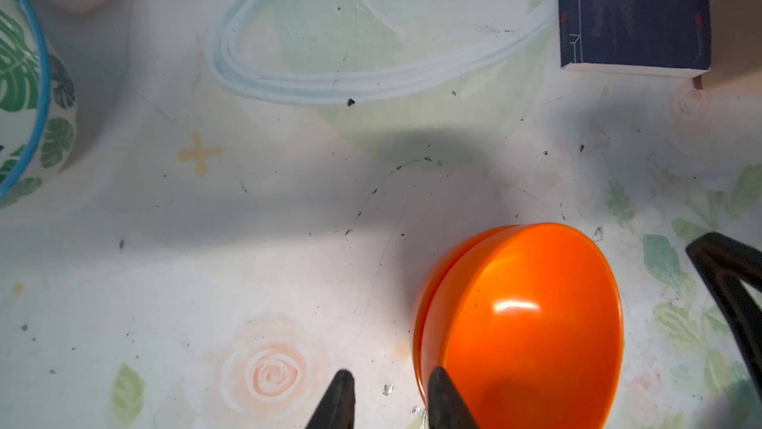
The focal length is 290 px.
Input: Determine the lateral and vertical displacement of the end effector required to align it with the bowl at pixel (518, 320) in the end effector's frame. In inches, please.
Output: 3.0 inches right, then 1.8 inches down
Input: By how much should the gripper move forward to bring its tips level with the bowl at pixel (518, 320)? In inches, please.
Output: 2.5 inches
